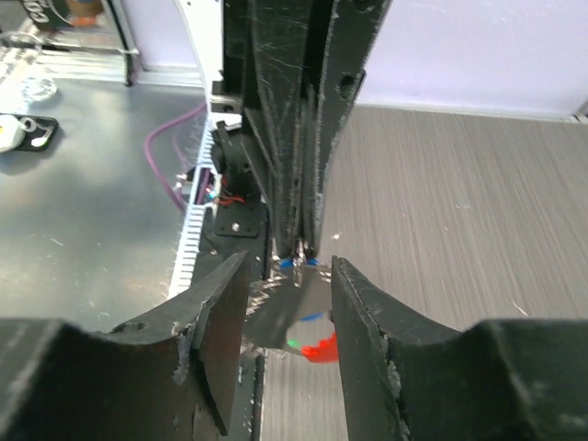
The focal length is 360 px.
Prompt: please estimate depth for point x=364, y=16
Report lengths in inches.
Response: The camera is separated from point x=364, y=16 by 5.3 inches.

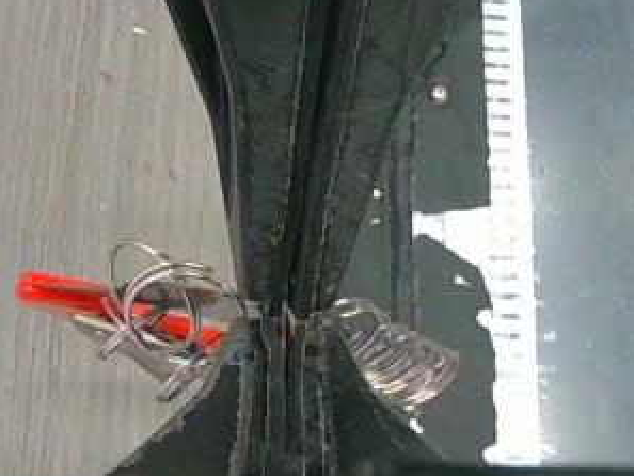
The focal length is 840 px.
Prompt: please estimate depth for point x=451, y=124
Report lengths in inches.
Response: The camera is separated from point x=451, y=124 by 19.5 inches.

